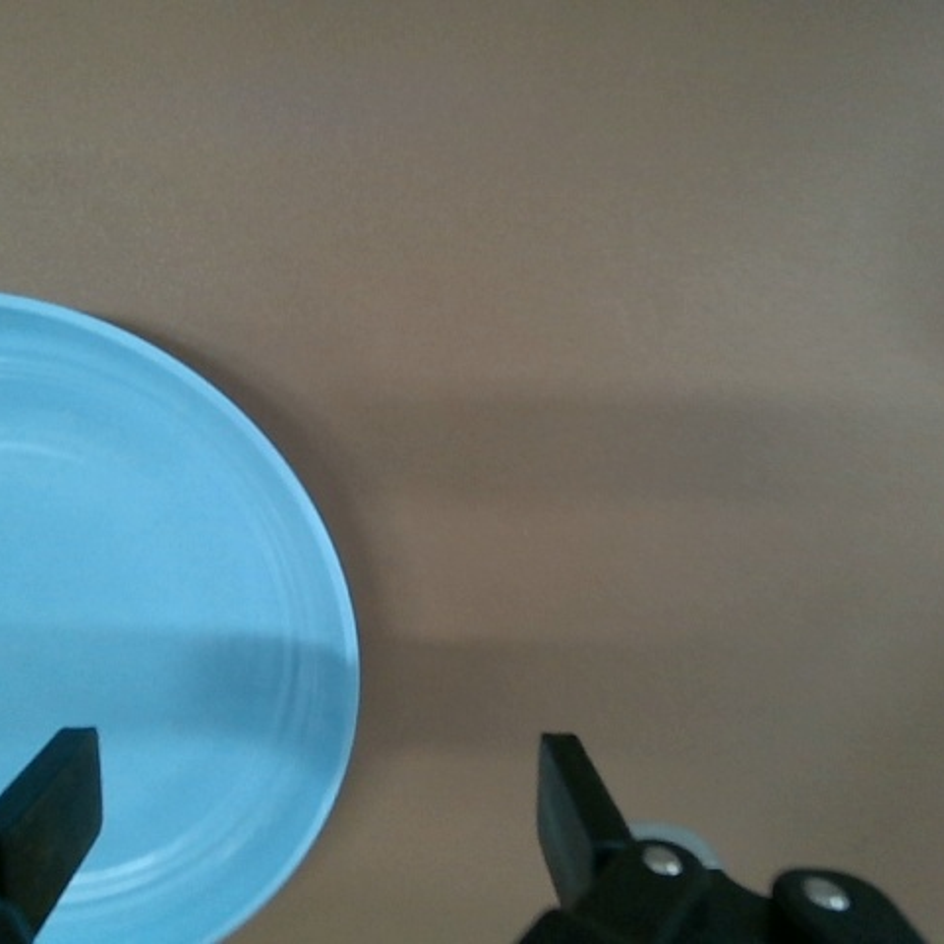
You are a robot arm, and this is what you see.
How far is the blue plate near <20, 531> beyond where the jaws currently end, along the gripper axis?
Approximately 0.052m.
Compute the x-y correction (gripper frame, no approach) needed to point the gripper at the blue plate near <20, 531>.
Left: 0.087m and up: 0.038m.
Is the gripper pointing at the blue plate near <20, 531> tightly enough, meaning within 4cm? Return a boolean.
False
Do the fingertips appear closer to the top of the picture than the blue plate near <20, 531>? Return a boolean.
False.
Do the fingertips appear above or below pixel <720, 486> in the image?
Below.
